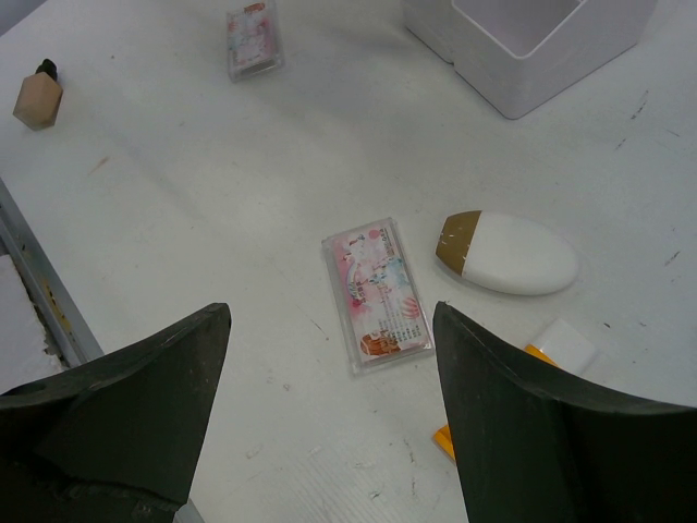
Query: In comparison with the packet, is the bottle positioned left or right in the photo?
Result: Left.
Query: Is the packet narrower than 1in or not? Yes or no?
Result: No.
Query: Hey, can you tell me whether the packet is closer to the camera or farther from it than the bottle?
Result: Closer.
